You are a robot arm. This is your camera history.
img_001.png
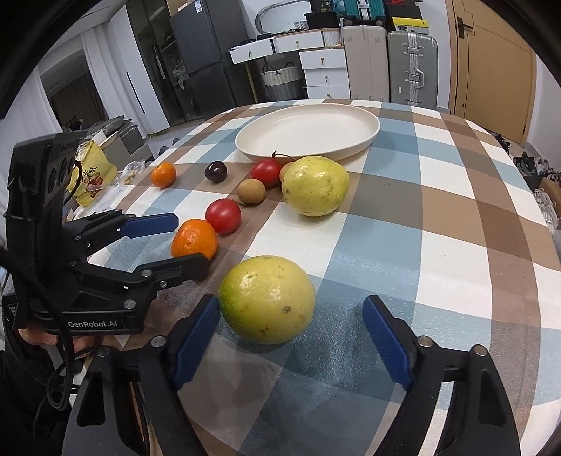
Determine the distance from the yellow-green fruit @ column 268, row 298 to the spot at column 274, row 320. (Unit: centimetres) 1 cm
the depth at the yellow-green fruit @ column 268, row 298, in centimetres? 10 cm
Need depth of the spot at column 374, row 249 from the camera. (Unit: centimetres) 16 cm
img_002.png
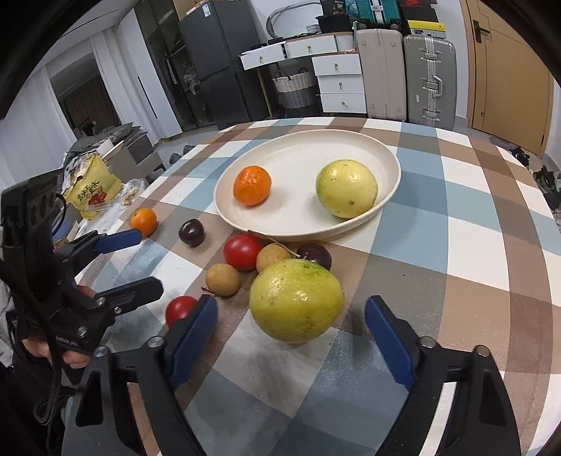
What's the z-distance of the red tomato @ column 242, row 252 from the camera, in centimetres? 17 cm
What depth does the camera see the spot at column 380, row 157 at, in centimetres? 23 cm
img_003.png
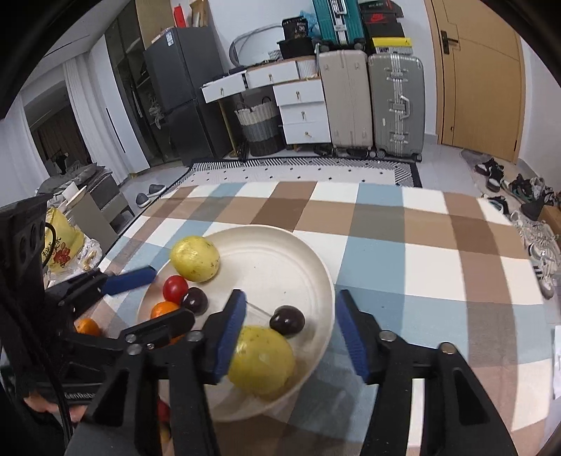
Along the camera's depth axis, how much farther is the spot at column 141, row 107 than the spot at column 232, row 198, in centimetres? 149 cm
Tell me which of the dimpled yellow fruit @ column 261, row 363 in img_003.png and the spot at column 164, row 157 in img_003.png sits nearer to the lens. the dimpled yellow fruit @ column 261, row 363 in img_003.png
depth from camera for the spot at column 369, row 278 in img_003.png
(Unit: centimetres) 21 cm
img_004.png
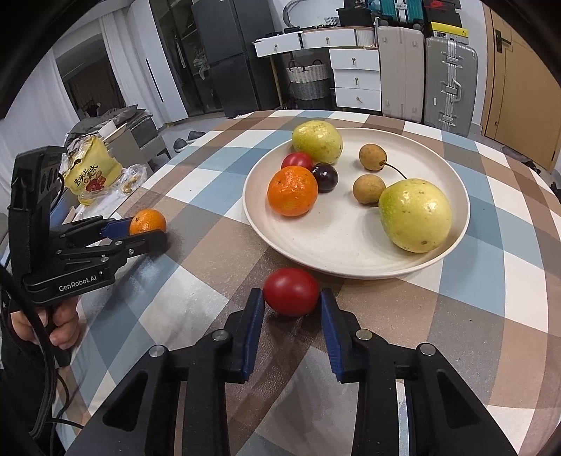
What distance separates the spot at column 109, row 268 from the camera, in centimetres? 13 cm
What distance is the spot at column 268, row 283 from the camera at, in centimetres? 12 cm
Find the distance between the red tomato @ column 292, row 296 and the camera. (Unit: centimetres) 12 cm
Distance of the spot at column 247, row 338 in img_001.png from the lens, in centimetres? 11 cm
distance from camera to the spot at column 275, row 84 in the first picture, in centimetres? 162 cm
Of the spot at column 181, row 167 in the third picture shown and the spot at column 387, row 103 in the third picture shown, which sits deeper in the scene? the spot at column 181, row 167 in the third picture shown
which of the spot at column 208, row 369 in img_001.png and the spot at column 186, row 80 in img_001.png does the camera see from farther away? the spot at column 186, row 80 in img_001.png
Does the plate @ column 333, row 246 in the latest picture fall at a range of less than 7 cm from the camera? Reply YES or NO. NO
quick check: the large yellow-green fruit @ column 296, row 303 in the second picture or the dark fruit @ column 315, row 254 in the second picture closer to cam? the large yellow-green fruit
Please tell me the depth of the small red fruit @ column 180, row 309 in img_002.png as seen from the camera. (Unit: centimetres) 14 cm
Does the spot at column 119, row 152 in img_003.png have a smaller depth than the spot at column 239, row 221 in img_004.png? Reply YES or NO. NO
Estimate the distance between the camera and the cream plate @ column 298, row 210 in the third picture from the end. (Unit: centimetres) 22 cm
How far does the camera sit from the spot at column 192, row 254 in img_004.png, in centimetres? 19 cm
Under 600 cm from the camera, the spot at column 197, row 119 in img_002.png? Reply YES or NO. YES
